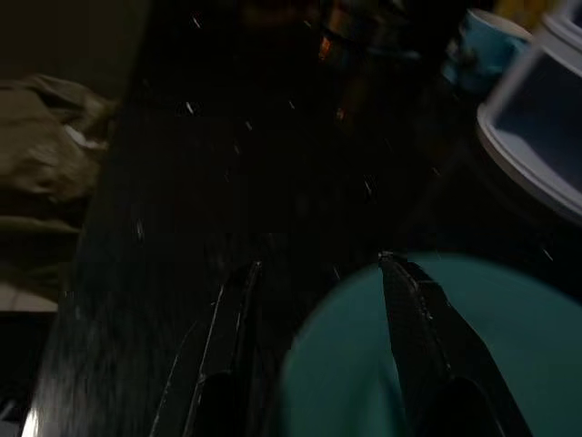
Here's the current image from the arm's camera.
Query: Order the spot at x=316, y=226 and the spot at x=237, y=152 by distance to the camera: which is closest?
Result: the spot at x=316, y=226
Query: How far is the spot at x=45, y=401 from where the picture was taken? Round it.
Result: 13 centimeters
Query: Roughly how much farther back than the spot at x=225, y=230 is the spot at x=276, y=104? Round it.
Result: 12 centimeters
